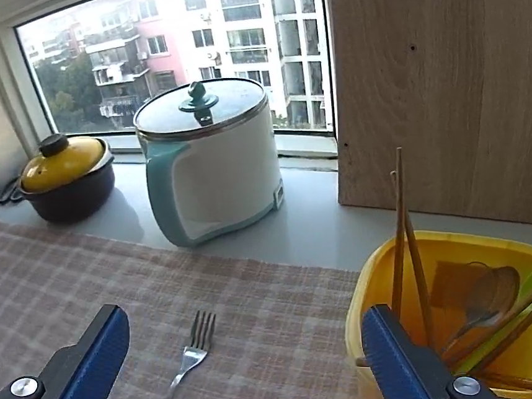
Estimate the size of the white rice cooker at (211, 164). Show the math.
Physical size ≈ 18.5 cm
Endpoints: (195, 82), (225, 232)
Size in the image = √((225 − 195)² + (232 − 82)²) = 153 px
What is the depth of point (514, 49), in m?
0.313
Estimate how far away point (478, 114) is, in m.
0.368
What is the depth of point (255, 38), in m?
0.543
